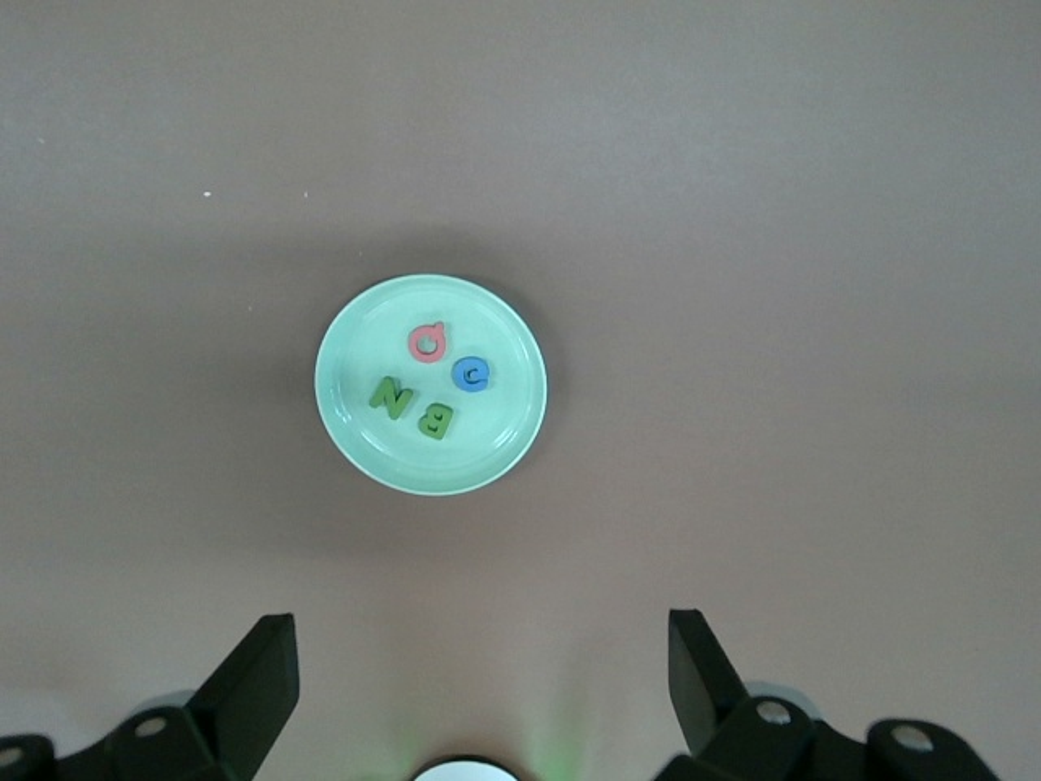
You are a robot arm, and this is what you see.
the pale green plate near [493, 427] physical width ... 197 millimetres
range to the pale green plate near [493, 427] ... 571 millimetres
